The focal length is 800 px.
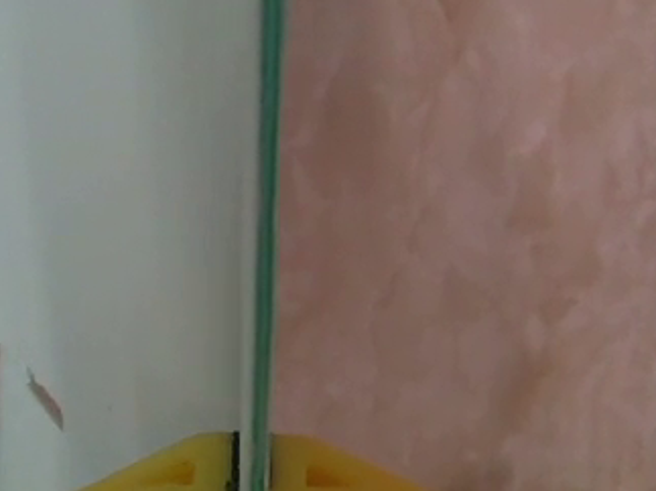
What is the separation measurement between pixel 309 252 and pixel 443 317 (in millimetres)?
68

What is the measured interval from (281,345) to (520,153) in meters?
0.12

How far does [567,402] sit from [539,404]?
0.72 inches

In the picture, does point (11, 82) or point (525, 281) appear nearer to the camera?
point (11, 82)

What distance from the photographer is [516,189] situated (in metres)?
0.31

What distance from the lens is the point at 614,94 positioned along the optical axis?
33.3 cm

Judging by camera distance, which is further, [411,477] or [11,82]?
[411,477]

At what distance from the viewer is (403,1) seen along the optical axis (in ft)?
0.85

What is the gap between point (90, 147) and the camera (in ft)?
0.58

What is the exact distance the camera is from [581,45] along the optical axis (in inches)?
12.42

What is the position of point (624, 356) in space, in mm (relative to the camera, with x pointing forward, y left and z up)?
(374, -131, -48)

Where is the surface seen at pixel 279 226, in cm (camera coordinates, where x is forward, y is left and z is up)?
(24.9, 1.5, 0.6)

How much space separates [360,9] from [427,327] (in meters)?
0.12

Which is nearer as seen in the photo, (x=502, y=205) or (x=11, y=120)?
(x=11, y=120)

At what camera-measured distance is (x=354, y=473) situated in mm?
83

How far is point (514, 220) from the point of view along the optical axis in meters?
0.31

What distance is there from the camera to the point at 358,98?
0.844 feet
